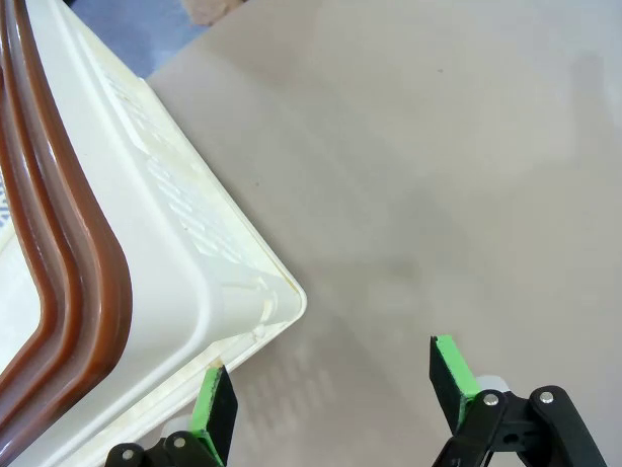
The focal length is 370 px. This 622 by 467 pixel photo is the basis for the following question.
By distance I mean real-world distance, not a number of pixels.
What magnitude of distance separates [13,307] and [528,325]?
466 millimetres

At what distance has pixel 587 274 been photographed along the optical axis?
221 mm

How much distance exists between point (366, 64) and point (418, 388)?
248 mm

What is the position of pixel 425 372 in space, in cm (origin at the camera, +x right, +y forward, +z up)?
(7.8, 22.9, -9.4)

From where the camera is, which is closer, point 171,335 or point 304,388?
point 171,335

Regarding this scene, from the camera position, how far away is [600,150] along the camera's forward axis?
0.233 meters

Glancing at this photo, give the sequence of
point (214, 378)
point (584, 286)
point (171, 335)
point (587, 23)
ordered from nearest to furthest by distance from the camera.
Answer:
point (171, 335)
point (214, 378)
point (584, 286)
point (587, 23)

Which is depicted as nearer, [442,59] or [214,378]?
[214,378]

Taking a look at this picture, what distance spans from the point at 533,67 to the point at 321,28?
189 millimetres

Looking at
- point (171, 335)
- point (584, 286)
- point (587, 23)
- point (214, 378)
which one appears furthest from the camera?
point (587, 23)

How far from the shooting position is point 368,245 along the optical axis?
249mm

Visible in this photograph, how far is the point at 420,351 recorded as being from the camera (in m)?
0.232

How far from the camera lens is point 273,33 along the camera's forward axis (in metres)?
0.293

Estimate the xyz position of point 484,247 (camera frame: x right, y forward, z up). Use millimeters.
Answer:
(122, 237, -9)

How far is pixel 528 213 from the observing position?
0.774ft

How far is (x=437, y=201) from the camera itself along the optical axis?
9.73 inches

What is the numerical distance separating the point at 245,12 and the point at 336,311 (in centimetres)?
28.2

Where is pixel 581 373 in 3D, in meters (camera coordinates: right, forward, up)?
(0.206, 0.209, -0.104)

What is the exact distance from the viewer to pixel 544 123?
0.244 metres

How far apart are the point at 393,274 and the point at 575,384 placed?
0.171m

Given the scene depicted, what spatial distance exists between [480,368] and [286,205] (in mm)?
181

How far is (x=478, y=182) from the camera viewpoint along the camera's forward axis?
0.245 m
